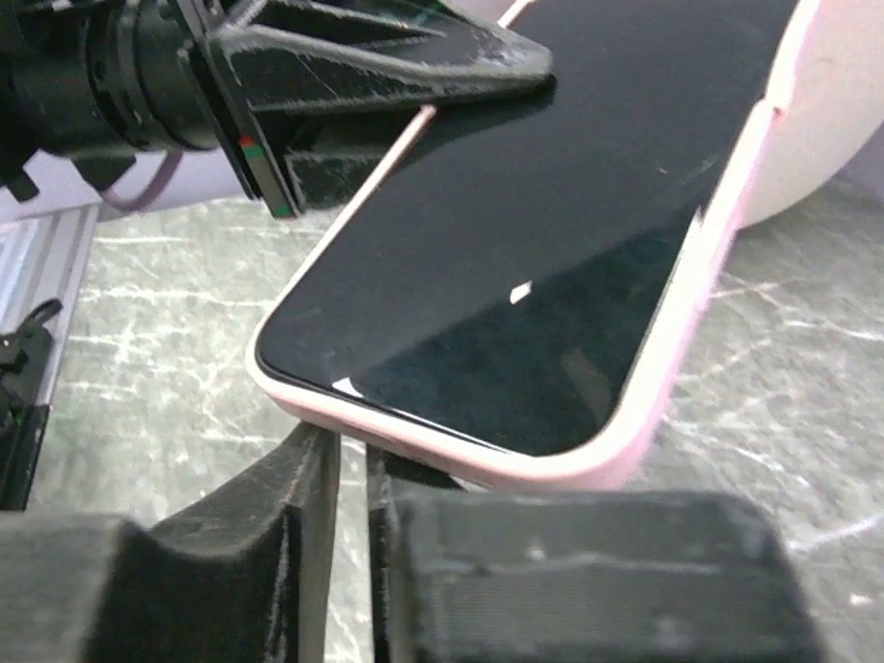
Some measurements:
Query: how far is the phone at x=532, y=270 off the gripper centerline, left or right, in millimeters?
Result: For the phone at x=532, y=270: 32 mm to the right.
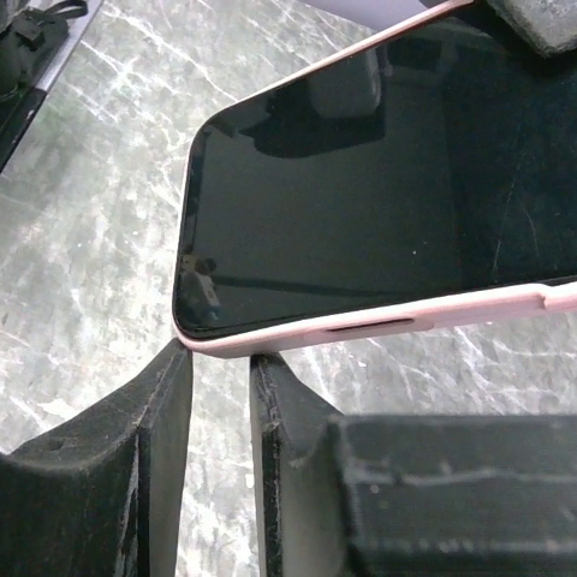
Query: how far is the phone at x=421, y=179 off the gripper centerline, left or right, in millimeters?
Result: For the phone at x=421, y=179: 43 mm to the right.
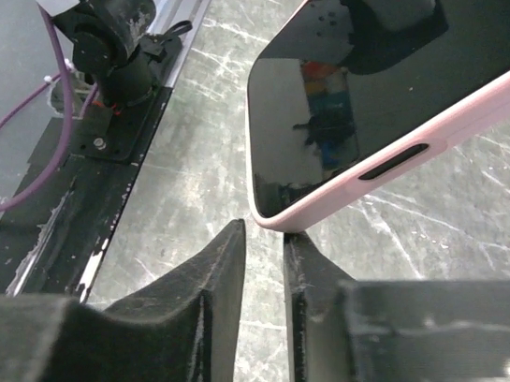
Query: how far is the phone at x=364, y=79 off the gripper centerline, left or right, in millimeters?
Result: For the phone at x=364, y=79: 27 mm to the right.
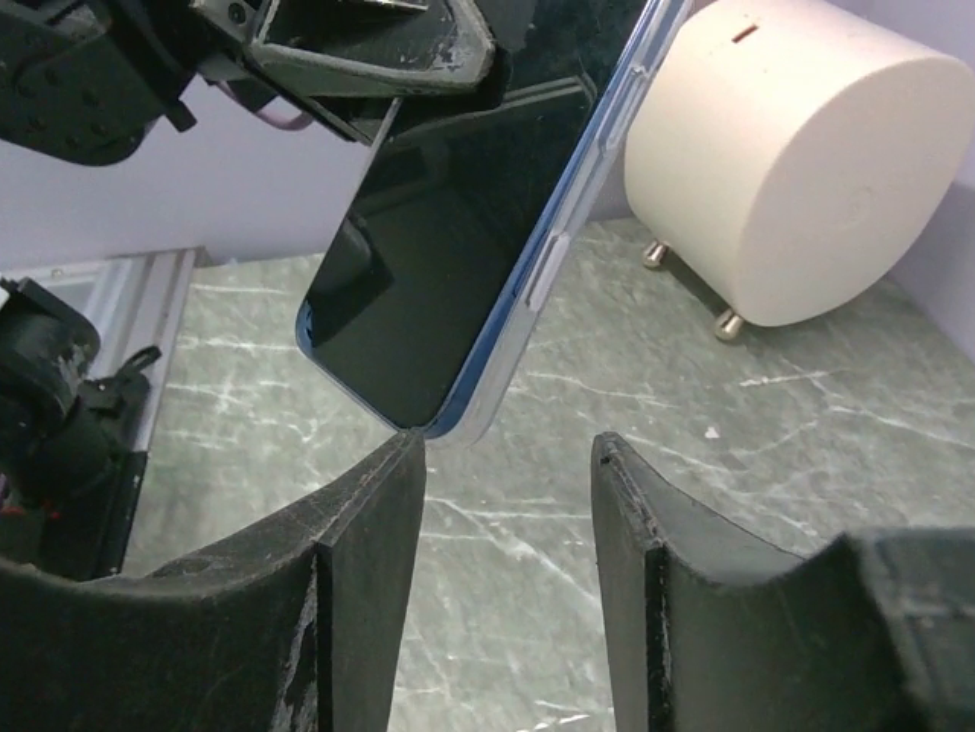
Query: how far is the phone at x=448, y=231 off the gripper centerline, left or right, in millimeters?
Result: For the phone at x=448, y=231: 16 mm to the left.
